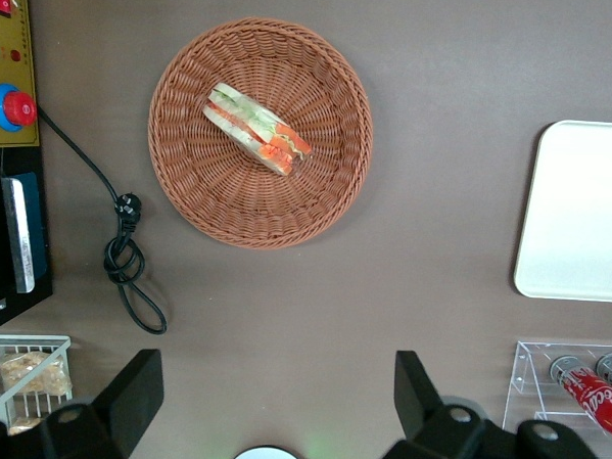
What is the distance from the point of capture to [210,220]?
1.817 feet

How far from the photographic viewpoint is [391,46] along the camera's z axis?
537 mm

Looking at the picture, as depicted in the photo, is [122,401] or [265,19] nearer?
[122,401]

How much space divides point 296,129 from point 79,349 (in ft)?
1.666

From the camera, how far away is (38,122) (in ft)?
1.877

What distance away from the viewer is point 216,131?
555mm

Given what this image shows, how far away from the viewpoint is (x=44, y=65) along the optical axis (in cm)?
55.6

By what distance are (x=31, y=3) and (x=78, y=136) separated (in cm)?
17.8

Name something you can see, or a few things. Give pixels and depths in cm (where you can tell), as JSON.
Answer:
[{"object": "red button", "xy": [8, 106], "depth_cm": 48.8}, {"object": "sandwich", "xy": [257, 129], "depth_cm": 45.0}, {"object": "cream tray", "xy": [583, 214], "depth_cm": 58.1}, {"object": "round reddish-brown wicker basket", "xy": [186, 178], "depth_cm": 55.8}, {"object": "coiled black cable", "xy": [125, 255]}]

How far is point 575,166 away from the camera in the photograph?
0.564 m

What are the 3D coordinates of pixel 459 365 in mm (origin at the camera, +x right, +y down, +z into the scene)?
(253, 224, 647)

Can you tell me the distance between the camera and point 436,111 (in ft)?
1.823

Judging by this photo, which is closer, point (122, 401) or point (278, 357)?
point (122, 401)

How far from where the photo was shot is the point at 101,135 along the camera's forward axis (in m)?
0.575

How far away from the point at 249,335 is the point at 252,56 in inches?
16.54

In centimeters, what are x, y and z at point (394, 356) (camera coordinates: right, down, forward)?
(14.6, 20.8, 64.6)

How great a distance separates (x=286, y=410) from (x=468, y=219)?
1.427 feet

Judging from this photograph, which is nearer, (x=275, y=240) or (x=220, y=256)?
(x=275, y=240)
